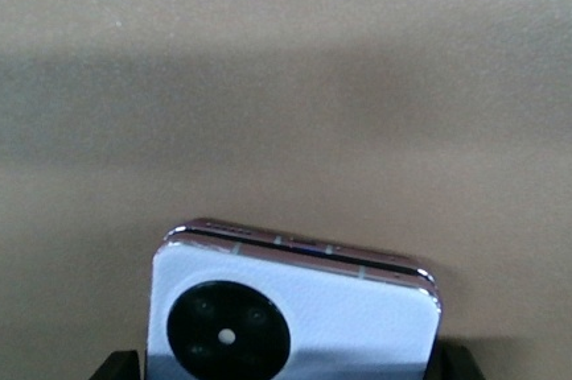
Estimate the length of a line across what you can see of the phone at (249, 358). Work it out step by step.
Physical size ≈ 7.2 cm
Opposite edges: (147, 350), (423, 372)
Size in the image = √((423 − 147)² + (372 − 350)²) = 277 px
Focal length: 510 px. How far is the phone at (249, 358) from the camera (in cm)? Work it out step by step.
Depth = focal length × physical size ÷ size in the image = 510 × 7.2 ÷ 277 = 13.3 cm
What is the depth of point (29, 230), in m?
0.149
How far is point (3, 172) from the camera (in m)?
0.145
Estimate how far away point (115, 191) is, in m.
0.143
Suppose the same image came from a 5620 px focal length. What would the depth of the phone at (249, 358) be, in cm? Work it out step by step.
Depth = focal length × physical size ÷ size in the image = 5620 × 7.2 ÷ 277 = 146.1 cm
